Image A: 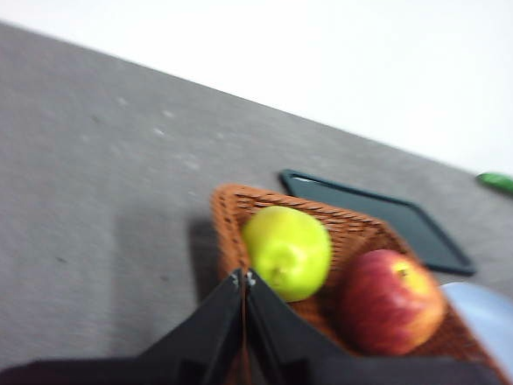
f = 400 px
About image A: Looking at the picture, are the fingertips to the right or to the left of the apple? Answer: left
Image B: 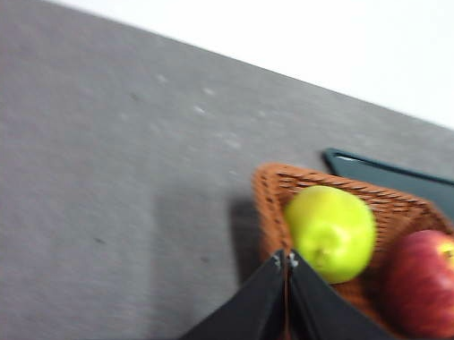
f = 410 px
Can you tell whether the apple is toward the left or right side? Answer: right
